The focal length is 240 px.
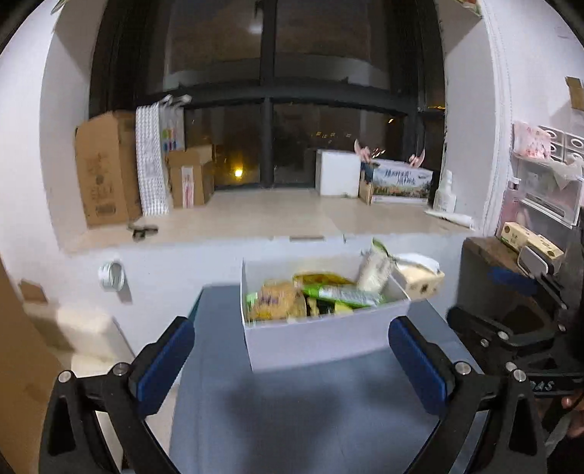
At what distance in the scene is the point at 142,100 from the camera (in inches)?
31.95

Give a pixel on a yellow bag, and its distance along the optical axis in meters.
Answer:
(275,301), 0.391 meters

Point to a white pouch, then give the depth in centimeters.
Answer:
(374, 266), 44.0 centimeters

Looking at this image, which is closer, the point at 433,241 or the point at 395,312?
the point at 395,312

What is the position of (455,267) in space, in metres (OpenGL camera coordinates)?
(0.587, -0.103, -0.697)

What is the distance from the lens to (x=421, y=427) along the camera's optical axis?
0.764 feet

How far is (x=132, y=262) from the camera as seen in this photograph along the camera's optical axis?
53.9 cm

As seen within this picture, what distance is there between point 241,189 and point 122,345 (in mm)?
824

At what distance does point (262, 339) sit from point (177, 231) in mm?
433

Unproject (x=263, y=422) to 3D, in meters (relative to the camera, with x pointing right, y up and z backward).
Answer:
(-0.044, -0.274, -0.269)

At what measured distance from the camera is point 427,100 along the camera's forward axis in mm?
886

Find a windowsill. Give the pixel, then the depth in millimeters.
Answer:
(282, 214), 732 millimeters

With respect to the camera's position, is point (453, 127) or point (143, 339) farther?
point (453, 127)

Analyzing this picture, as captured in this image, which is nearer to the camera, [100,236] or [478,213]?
[100,236]

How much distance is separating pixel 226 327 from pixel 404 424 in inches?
15.40

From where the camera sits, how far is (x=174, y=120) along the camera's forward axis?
2.558 ft

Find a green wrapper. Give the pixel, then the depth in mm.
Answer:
(344, 293), 400 mm

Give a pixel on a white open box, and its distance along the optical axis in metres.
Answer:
[328,337], 0.348 metres

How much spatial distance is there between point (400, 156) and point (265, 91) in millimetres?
730

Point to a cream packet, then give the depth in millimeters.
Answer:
[420, 278], 498 millimeters

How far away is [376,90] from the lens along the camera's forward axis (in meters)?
0.902

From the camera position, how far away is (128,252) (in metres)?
0.526

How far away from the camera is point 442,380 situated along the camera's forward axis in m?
0.059
